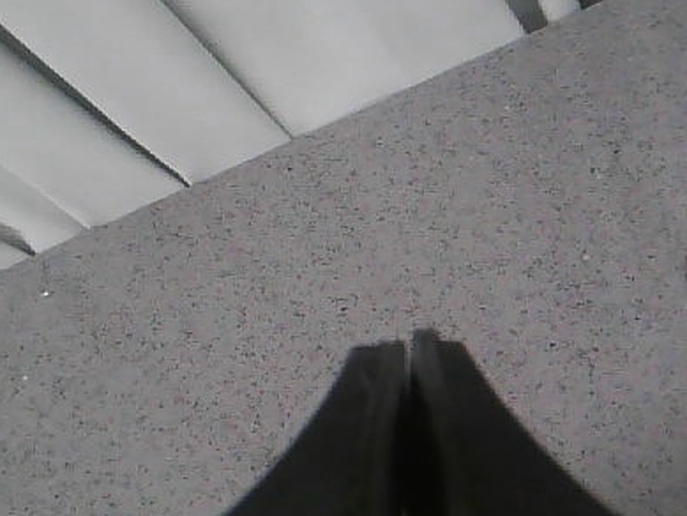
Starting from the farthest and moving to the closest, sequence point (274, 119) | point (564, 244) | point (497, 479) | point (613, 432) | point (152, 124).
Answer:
point (274, 119), point (152, 124), point (564, 244), point (613, 432), point (497, 479)

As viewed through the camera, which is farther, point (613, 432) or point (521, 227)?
point (521, 227)

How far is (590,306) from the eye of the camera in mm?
490

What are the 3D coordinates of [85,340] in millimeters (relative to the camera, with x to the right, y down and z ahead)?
(-183, 58, 640)

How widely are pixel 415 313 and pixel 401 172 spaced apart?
0.365 feet

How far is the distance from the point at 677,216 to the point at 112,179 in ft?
1.305

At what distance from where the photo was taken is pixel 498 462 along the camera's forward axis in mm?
86

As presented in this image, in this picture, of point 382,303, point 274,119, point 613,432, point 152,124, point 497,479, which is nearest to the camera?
point 497,479

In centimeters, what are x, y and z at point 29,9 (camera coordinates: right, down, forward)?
(-17.9, -14.2, 50.4)

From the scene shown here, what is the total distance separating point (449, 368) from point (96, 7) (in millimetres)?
466

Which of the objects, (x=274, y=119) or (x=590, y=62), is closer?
(x=590, y=62)

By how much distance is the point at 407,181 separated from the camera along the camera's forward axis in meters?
0.591

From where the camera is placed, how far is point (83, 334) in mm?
642

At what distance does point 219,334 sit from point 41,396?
0.139 m

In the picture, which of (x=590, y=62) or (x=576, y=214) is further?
(x=590, y=62)

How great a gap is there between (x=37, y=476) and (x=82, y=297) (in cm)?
13.1

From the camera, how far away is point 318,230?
602 millimetres

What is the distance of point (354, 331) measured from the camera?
21.65 inches

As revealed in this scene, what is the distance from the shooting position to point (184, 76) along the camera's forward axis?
57.6 cm

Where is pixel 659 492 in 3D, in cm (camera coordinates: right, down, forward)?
(15.6, 11.5, 42.8)

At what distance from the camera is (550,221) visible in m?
0.528

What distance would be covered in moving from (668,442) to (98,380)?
1.234ft

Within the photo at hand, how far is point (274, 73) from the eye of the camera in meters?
0.615
